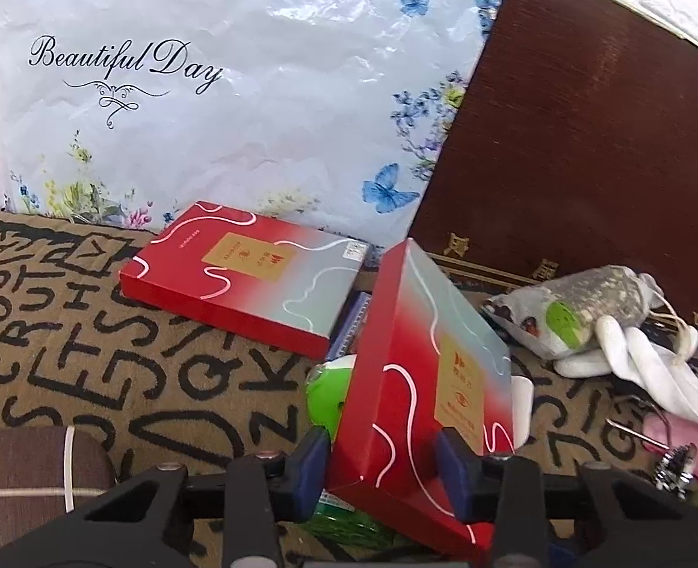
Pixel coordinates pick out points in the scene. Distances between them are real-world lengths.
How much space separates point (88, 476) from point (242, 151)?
225 millimetres

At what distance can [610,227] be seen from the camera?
0.972ft

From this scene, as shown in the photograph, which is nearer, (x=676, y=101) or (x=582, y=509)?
(x=582, y=509)

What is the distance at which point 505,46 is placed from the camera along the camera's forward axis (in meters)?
0.236

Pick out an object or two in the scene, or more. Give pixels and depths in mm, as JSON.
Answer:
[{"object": "letter-print cloth", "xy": [61, 337], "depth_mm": 224}, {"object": "floral bag", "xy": [211, 71], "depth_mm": 261}, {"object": "tilted red box", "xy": [422, 402], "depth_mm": 155}]

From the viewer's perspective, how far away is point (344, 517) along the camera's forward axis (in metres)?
0.158

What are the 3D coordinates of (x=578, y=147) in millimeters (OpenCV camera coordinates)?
(153, -97, 266)

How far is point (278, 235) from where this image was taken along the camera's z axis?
29.8cm

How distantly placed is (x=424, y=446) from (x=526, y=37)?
0.241m

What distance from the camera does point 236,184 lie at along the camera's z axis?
12.18 inches

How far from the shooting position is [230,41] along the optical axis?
0.249 m

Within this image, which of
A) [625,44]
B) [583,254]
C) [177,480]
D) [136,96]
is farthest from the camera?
[583,254]

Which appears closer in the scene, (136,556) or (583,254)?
(136,556)

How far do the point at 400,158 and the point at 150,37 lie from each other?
0.192 metres

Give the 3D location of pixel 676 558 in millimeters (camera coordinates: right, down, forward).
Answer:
(51, 42, 46)

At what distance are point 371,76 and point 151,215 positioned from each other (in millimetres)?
201

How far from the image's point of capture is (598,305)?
249mm

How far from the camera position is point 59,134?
0.963 feet
